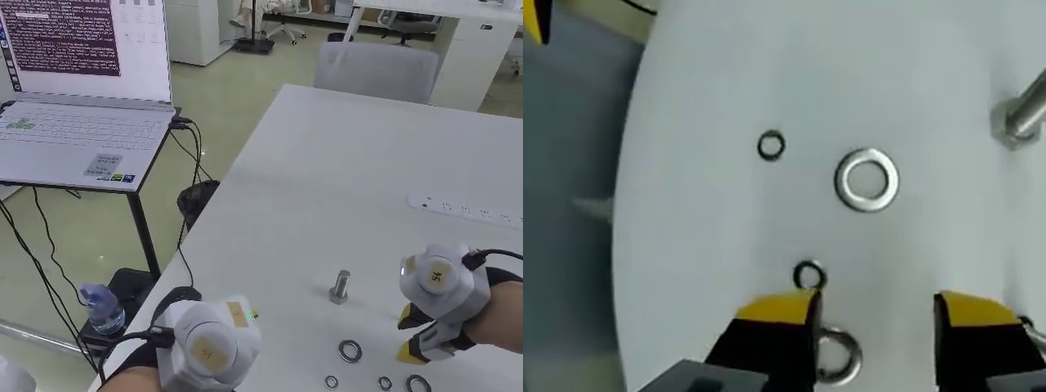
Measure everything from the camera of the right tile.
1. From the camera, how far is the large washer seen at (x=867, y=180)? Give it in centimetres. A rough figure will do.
18
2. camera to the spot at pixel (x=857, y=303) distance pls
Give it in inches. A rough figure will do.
7
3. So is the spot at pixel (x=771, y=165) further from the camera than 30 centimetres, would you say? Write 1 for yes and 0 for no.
0
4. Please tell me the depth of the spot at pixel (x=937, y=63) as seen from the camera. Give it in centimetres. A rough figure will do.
18
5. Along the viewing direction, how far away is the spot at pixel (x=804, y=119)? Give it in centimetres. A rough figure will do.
19
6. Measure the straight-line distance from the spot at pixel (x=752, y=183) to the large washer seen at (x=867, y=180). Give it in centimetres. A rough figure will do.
7
